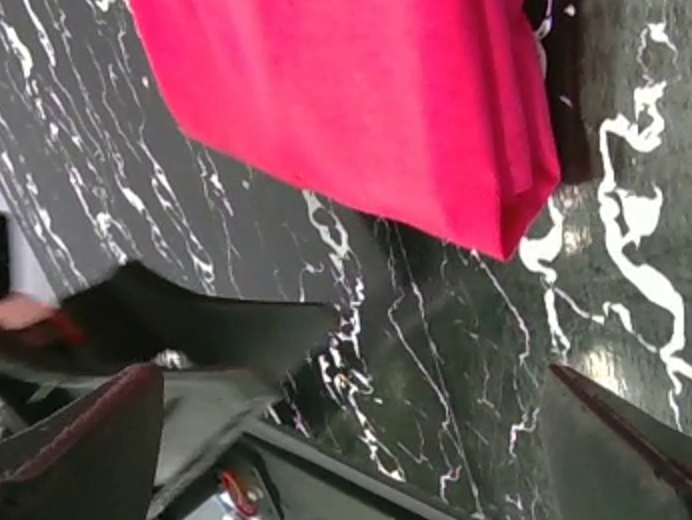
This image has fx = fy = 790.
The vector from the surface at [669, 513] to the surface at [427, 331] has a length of two hundred eighty-six millimetres.
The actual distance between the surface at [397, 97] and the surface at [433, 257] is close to one hundred thirteen millimetres.
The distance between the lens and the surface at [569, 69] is two hundred forty-six millimetres.
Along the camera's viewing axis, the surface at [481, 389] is three hundred sixty-six millimetres out.
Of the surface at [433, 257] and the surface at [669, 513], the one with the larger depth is the surface at [433, 257].
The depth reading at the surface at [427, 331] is three hundred seventy-four millimetres.
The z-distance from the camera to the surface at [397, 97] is two hundred forty-four millimetres.
